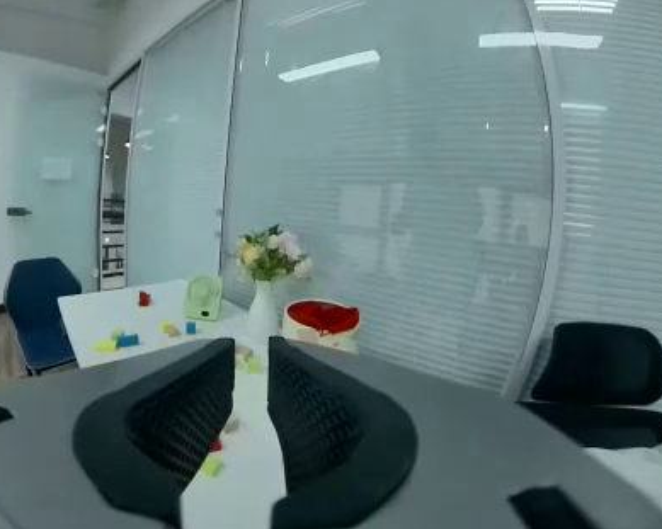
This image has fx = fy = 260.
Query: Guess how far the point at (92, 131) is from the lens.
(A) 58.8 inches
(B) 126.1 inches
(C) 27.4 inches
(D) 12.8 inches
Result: (A) 58.8 inches
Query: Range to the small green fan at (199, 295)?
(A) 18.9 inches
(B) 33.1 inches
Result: (B) 33.1 inches
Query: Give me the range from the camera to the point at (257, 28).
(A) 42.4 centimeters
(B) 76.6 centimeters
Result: (B) 76.6 centimeters
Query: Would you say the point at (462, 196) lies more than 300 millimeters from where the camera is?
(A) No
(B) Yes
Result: (B) Yes
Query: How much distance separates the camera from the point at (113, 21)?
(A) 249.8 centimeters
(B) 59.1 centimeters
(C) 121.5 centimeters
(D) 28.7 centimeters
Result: (C) 121.5 centimeters
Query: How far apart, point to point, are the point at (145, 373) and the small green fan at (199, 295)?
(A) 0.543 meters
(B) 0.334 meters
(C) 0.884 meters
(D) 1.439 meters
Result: (C) 0.884 meters
